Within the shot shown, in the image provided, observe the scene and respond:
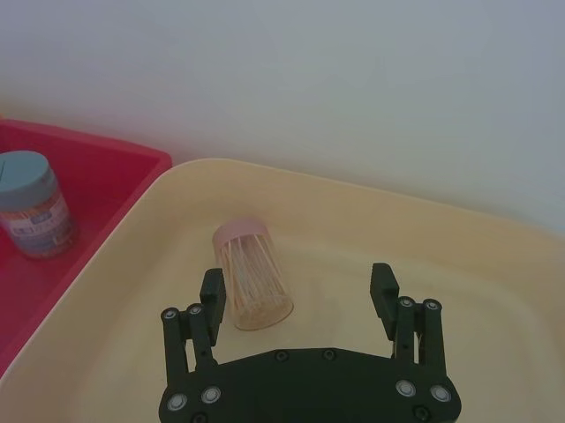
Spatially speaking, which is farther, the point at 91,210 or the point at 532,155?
the point at 91,210

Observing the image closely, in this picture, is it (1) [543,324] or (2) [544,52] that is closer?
(2) [544,52]

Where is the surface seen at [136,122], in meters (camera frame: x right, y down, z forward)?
(-0.156, -0.094, 0.364)

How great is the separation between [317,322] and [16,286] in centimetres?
24.7

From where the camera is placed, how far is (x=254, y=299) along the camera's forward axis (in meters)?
0.253

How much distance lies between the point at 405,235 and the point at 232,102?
0.656ft

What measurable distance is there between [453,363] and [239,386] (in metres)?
0.238

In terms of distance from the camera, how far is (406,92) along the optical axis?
26.9cm

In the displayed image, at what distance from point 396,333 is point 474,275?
9.15 inches

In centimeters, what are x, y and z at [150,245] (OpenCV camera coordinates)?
(-10.9, 2.8, 28.2)

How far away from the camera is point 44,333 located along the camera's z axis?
0.182 metres

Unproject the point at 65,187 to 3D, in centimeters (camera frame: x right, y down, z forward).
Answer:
(-22.3, -2.5, 35.1)

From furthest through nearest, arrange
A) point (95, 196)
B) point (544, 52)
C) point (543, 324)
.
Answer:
point (95, 196) → point (543, 324) → point (544, 52)

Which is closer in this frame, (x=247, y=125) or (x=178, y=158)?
(x=247, y=125)

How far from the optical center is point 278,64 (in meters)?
0.284

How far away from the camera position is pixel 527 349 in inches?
11.43

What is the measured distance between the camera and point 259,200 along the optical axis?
0.321 m

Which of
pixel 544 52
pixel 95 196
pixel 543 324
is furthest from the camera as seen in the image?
pixel 95 196

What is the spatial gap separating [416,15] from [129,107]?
0.279 meters

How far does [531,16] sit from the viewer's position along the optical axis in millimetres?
216

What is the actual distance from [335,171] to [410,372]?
0.812 ft

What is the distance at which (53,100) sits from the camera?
0.371 metres

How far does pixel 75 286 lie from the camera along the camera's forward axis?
0.201 meters
